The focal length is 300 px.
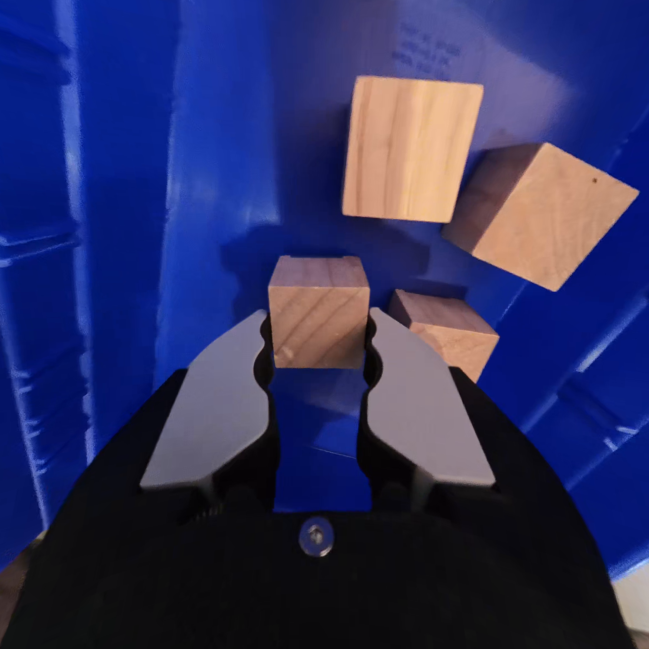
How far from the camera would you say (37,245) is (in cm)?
8.8

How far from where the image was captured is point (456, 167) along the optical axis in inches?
3.87

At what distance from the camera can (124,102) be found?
100 millimetres

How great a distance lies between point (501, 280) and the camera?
6.13 inches

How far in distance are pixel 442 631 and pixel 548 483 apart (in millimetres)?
39

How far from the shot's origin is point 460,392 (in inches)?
3.34

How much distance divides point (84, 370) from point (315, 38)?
162mm

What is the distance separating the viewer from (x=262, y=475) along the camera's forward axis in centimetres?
7.4

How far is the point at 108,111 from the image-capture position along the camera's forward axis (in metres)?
0.10

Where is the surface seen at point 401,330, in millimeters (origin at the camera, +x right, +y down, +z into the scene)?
(29, 2, 112)

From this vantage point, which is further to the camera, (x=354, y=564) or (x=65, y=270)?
(x=65, y=270)

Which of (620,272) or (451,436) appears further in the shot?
(620,272)

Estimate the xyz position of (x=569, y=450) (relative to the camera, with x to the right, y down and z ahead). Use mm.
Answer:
(96, 49, 117)

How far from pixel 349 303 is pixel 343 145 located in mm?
71

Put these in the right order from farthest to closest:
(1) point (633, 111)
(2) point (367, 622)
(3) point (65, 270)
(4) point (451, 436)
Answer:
(1) point (633, 111) → (3) point (65, 270) → (4) point (451, 436) → (2) point (367, 622)

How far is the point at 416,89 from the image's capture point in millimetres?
90

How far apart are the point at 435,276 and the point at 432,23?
9.8cm

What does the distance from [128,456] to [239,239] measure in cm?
11.0

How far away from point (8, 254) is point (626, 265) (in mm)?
204

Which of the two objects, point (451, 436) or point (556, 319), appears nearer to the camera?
point (451, 436)

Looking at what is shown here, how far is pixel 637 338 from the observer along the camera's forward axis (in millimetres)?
106

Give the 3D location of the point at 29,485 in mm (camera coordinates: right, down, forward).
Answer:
(-121, 66, 120)

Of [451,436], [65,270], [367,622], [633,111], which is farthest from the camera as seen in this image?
[633,111]
